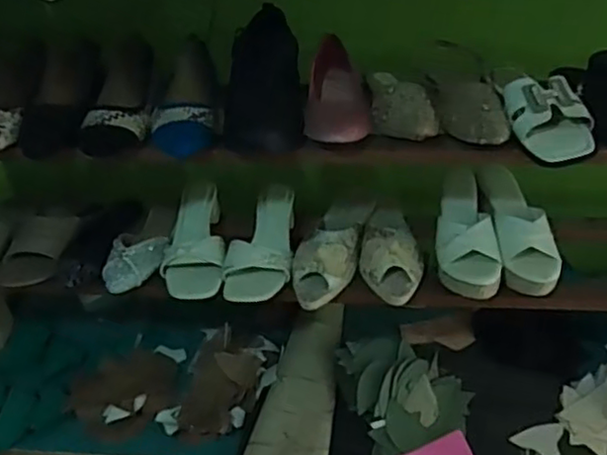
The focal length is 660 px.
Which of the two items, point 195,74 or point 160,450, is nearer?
point 195,74

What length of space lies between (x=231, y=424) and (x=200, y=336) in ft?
0.71

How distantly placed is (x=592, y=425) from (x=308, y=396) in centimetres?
44.0

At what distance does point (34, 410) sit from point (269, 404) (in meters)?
0.40

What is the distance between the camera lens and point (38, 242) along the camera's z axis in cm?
106.4

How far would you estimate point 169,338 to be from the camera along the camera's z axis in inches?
48.36

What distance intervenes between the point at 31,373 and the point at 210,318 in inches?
13.11

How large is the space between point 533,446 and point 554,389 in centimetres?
12.0

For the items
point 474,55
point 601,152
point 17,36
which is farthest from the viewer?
point 17,36

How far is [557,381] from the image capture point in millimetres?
1089

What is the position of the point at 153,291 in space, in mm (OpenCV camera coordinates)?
(-220, 94, 976)

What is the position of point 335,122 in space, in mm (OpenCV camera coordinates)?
(39, -127, 798)

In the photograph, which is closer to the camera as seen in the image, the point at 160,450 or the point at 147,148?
the point at 147,148

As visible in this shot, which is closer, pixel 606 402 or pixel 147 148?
pixel 147 148

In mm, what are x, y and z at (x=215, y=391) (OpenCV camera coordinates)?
(-145, 268, 1087)

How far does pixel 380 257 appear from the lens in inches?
36.37

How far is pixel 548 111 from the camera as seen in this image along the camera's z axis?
2.571 ft

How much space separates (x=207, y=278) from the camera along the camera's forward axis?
3.172 feet

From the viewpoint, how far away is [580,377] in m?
1.08

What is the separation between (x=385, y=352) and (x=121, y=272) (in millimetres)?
428

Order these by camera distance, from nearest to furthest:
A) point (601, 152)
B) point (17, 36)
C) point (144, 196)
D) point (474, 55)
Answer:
point (601, 152)
point (474, 55)
point (17, 36)
point (144, 196)

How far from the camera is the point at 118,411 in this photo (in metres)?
1.08

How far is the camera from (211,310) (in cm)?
125.2
